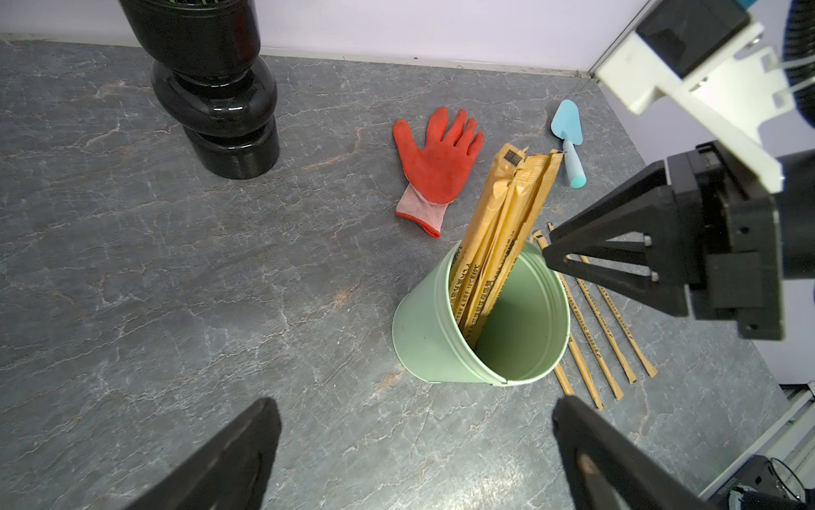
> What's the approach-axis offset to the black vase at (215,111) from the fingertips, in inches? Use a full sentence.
Along the tool axis, the black vase at (215,111) sits beyond the tool tip by 8.9 inches.
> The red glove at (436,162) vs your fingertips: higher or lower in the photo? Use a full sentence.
The red glove at (436,162) is higher in the photo.
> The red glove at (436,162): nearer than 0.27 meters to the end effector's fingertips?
No
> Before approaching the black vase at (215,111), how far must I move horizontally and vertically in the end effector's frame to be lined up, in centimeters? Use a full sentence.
Aligning the claw with the black vase at (215,111) in the end effector's frame takes 17.9 centimeters left and 7.7 centimeters up.
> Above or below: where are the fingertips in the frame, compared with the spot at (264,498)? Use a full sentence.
The fingertips appear above the spot at (264,498) in the frame.
